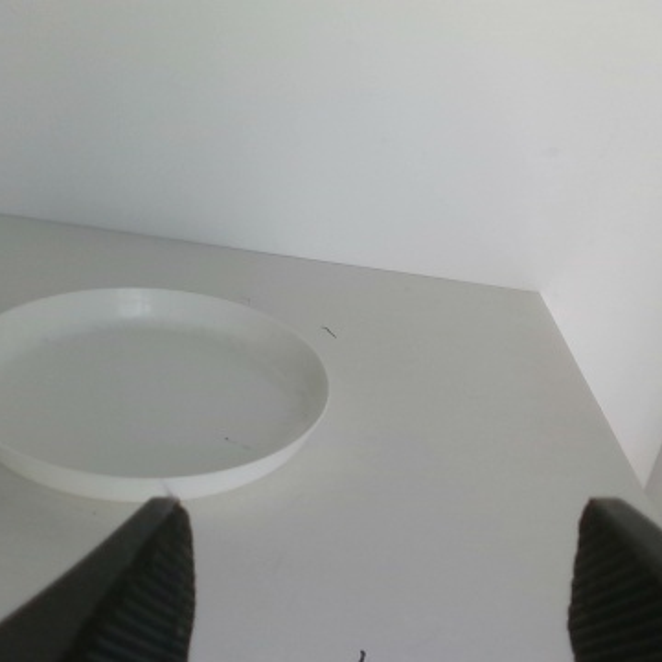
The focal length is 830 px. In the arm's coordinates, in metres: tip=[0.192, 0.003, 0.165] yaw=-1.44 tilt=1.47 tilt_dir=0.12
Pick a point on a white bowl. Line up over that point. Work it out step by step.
White bowl: pixel (142, 385)
Going straight down, the gripper lands: below the image
Error right in the image ≈ -0.095 m
Error up in the image ≈ 0.298 m
Image right, in the arm's axes = (cos(yaw), sin(yaw)) = (cos(-1.44), sin(-1.44)) = (0.130, -0.991)
Image up, in the arm's axes = (-sin(yaw), cos(yaw)) = (0.991, 0.130)
Move = error right × image right + error up × image up = -0.095 × (0.130, -0.991) + 0.298 × (0.991, 0.130) = (0.283, 0.133) m
Goal = tip + move = (0.192, 0.003) + (0.283, 0.133) = (0.475, 0.136) m
Distance to move = √(0.283² + 0.133²) = 0.313 m
Lined up before moving (within 0.02 m)? 0.313 ≥ 0.02, so no
